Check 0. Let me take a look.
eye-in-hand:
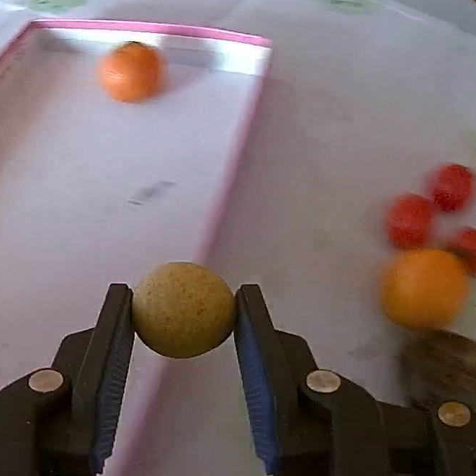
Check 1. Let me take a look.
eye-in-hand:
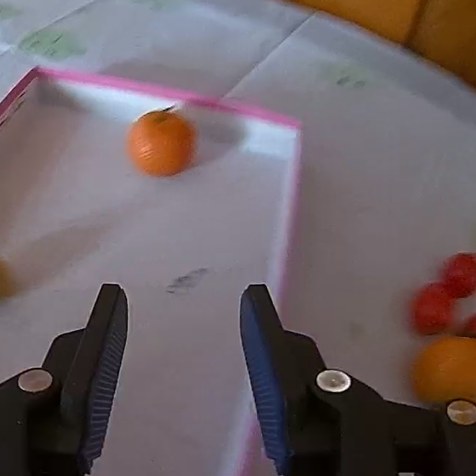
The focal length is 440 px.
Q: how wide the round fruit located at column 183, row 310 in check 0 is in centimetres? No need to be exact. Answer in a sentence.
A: In reality, the round fruit located at column 183, row 310 in check 0 is 3 cm wide.
